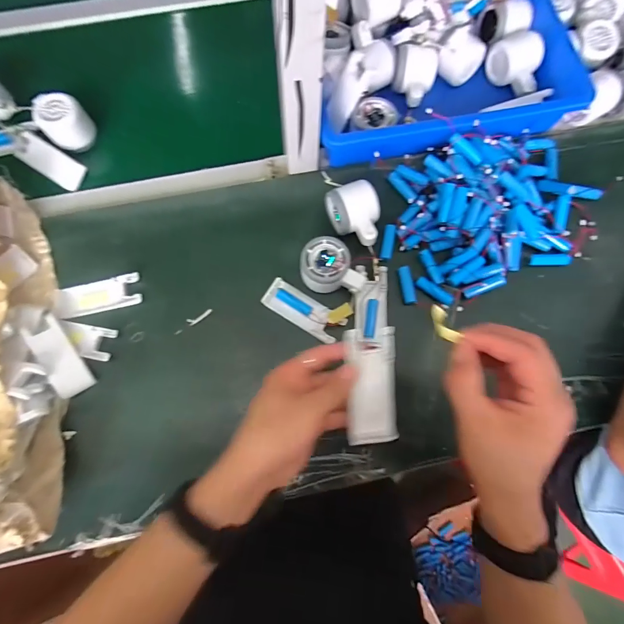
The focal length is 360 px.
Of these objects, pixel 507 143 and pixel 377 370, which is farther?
pixel 507 143

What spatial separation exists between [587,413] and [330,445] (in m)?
0.326

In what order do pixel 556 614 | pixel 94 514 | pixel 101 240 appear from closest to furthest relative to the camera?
pixel 556 614 → pixel 94 514 → pixel 101 240

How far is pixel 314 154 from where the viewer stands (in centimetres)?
46.6

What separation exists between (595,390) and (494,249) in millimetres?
214

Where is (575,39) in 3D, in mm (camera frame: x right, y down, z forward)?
(386, -398, 524)

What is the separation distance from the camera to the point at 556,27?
0.503 m

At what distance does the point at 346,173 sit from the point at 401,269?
6.11 inches

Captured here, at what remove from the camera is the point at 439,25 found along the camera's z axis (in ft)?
1.589

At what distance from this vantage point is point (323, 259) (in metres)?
0.428

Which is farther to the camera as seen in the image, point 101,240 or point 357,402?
point 101,240

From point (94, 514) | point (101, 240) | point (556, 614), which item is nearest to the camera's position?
point (556, 614)

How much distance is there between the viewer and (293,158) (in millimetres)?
467

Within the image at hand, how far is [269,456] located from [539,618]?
254mm

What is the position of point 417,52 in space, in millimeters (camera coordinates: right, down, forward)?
(146, -359, 495)

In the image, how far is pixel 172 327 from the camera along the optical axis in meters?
0.463

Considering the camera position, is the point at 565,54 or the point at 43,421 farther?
the point at 565,54

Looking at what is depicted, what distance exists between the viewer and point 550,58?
1.673 feet

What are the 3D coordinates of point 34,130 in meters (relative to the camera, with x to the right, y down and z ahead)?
(-0.400, -0.261, 0.516)

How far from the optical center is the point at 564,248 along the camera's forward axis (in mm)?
485

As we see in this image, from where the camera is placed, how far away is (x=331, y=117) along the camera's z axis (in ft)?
1.609

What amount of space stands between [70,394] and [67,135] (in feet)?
1.146

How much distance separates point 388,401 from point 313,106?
1.046ft
